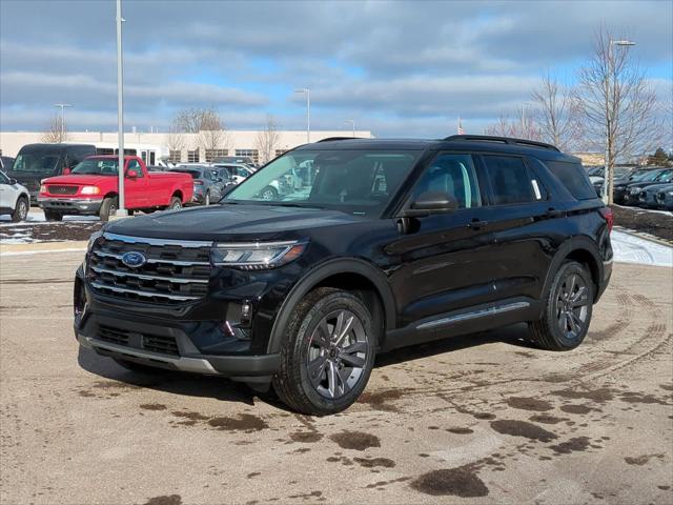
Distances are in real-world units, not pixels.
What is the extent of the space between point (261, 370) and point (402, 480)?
1076mm

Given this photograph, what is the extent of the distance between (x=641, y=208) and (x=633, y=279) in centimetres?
2160

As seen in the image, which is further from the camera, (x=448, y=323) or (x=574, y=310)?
(x=574, y=310)

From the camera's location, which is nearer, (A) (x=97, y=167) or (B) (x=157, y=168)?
(A) (x=97, y=167)

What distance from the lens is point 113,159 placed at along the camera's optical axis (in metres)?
22.6

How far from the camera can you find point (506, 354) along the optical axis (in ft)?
23.4

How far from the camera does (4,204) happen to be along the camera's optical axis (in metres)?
20.7

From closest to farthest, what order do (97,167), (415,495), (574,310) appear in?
(415,495), (574,310), (97,167)

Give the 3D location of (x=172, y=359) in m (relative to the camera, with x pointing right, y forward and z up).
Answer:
(-0.97, 4.81, -0.63)

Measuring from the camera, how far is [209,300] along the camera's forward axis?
4730mm

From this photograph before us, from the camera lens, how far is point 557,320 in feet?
23.5

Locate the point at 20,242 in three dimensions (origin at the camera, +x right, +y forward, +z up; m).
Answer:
(-6.35, 16.27, 0.20)

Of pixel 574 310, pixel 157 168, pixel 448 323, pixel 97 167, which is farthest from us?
pixel 157 168

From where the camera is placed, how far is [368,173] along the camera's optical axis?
606cm

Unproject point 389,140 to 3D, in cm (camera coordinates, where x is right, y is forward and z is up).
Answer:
(43, 650, 90)

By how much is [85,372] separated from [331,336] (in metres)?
2.18

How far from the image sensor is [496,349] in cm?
729

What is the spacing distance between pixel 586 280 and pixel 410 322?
258cm

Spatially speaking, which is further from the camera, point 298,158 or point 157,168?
point 157,168

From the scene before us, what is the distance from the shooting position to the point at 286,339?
190 inches

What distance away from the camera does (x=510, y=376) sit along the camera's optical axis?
6363 mm

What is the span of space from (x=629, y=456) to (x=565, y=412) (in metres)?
0.77

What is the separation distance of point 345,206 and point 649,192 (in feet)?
93.0
